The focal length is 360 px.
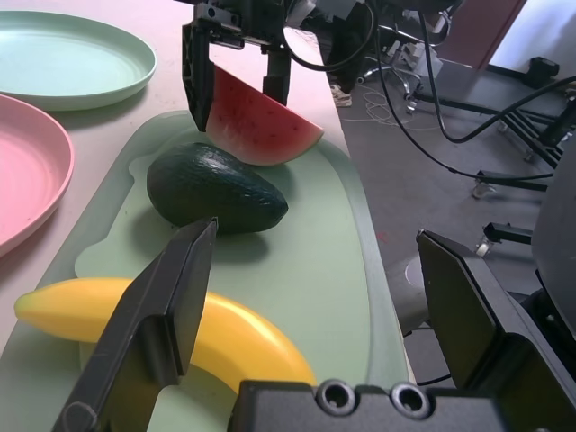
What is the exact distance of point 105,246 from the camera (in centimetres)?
23.3

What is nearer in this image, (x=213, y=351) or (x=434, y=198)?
(x=213, y=351)

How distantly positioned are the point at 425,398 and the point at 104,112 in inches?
14.16

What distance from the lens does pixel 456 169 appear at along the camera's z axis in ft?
7.014

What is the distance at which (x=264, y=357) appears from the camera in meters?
0.161

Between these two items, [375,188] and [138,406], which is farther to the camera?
[375,188]

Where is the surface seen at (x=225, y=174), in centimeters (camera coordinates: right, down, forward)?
(-3.9, -2.8, 22.8)

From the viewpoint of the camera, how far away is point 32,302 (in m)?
0.154

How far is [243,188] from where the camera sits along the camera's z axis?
0.229 m

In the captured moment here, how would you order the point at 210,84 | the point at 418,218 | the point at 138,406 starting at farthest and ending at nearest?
the point at 418,218, the point at 210,84, the point at 138,406

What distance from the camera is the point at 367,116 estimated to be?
2459 mm

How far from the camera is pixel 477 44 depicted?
3.530 m

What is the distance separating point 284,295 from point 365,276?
65mm

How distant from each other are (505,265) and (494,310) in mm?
1801

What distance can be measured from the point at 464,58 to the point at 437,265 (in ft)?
14.064

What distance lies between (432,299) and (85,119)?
328 millimetres

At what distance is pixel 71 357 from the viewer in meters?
0.179

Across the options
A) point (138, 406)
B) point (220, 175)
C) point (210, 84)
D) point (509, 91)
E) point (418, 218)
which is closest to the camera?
point (138, 406)

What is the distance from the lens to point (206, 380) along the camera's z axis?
0.599ft

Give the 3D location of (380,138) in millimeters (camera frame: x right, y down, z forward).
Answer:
(591, -508, 2259)

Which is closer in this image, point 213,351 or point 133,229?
point 213,351

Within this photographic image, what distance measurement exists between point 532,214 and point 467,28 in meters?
2.438

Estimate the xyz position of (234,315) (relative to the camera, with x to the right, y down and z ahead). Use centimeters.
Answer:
(-2.5, 4.7, 17.1)
